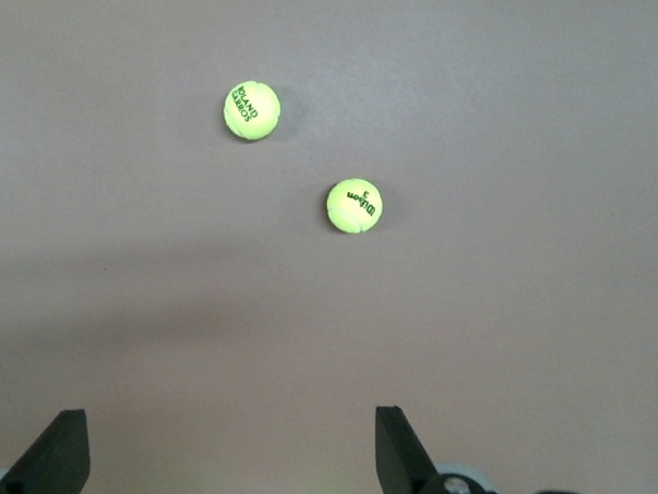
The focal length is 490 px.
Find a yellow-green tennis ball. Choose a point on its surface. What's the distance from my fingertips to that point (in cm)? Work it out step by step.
Where the fingertips would meet: at (232, 416), depth ≈ 16.4 cm
Yellow-green tennis ball: at (251, 102), depth ≈ 56.8 cm
Forward = object depth - fingertip depth = 56.8 - 16.4 = 40.4 cm
Right of the fingertips ≈ -0.4 cm
Down from the fingertips ≈ -21.7 cm
Straight-line distance = sqrt(forward^2 + right^2 + down^2) = sqrt(40.4^2 + (-0.4)^2 + (-21.7)^2) = 45.9 cm
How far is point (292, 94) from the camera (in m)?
0.622
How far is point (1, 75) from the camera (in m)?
0.617
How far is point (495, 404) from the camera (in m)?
0.688
